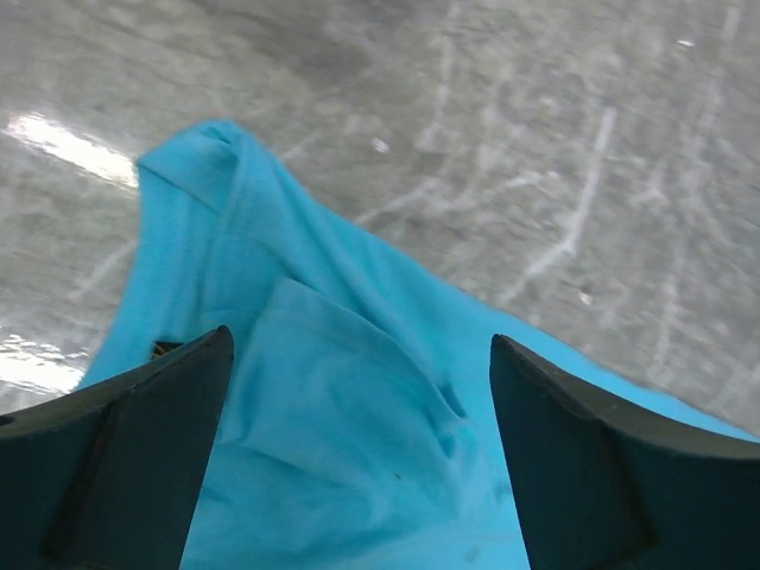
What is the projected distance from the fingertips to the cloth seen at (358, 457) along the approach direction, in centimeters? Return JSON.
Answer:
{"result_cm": 0.7}
